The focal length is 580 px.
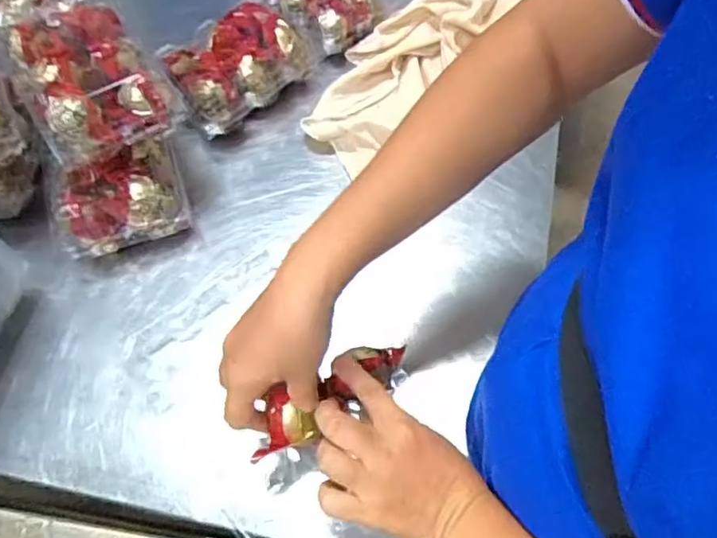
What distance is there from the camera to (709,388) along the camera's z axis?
199mm

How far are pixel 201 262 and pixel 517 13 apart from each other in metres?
0.38

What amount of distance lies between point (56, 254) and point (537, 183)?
493 mm

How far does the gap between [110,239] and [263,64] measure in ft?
0.78

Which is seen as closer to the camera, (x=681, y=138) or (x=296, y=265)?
(x=681, y=138)

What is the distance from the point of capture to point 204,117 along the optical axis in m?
0.61

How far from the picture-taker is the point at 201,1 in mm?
759

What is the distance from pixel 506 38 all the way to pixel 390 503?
1.015 feet

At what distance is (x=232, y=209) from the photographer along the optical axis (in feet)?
2.02

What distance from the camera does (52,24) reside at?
0.57 meters

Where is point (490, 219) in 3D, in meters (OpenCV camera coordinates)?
(0.139, -0.053, 0.587)

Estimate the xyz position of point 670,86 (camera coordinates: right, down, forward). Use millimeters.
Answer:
(122, -72, 210)

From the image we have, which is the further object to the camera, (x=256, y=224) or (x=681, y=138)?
(x=256, y=224)

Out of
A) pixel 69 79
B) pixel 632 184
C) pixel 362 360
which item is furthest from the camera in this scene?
pixel 69 79

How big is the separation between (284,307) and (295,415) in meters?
0.12

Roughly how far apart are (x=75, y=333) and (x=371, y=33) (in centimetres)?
45.1

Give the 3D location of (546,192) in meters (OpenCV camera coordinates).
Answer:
(0.201, -0.083, 0.590)

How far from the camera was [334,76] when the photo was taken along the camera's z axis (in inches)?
27.09

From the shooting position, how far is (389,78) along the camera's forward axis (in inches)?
26.40

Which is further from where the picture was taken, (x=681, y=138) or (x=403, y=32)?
(x=403, y=32)

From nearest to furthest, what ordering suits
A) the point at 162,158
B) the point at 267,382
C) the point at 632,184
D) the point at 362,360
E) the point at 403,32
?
the point at 632,184, the point at 267,382, the point at 362,360, the point at 162,158, the point at 403,32

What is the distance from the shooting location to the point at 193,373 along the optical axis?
0.53 metres

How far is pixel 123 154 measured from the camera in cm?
56.8
